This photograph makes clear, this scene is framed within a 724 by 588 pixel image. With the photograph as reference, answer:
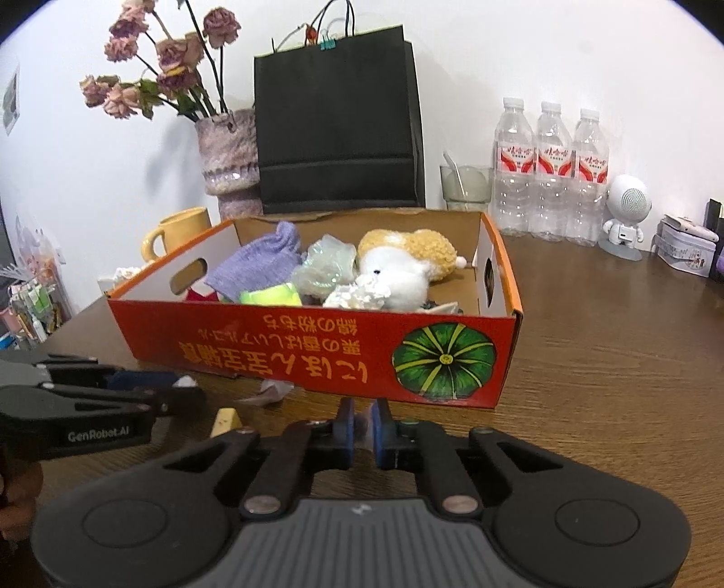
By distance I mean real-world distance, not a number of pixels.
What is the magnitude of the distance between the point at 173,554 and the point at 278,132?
0.544 meters

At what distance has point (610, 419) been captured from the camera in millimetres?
179

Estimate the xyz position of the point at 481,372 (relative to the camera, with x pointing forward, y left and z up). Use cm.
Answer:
(18.7, -6.9, -2.7)

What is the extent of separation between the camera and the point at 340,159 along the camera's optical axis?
17.77 inches

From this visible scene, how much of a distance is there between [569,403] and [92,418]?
0.916 ft

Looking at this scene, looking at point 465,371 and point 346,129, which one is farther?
point 346,129

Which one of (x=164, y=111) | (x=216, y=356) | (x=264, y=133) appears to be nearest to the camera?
(x=216, y=356)

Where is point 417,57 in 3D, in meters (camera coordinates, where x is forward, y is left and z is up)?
(0.416, -0.090, 0.442)

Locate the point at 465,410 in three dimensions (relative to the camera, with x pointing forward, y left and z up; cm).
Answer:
(20.6, -6.6, -5.4)

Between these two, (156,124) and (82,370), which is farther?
(156,124)

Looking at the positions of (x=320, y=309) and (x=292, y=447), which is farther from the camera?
(x=320, y=309)

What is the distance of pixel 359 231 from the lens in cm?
39.2

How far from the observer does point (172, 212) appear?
74.7 centimetres

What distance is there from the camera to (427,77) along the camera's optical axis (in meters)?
0.433

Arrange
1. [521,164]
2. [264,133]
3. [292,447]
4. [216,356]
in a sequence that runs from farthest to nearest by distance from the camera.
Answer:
1. [264,133]
2. [521,164]
3. [216,356]
4. [292,447]

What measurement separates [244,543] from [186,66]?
1.907ft

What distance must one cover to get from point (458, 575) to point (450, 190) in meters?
0.524

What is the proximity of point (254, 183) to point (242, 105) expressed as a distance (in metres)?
0.205

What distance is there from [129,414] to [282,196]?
1.485ft

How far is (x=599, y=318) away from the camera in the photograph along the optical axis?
11.00 inches

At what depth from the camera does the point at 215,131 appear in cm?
46.3

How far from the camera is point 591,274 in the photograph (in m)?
0.366

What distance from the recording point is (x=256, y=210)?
57.1 centimetres
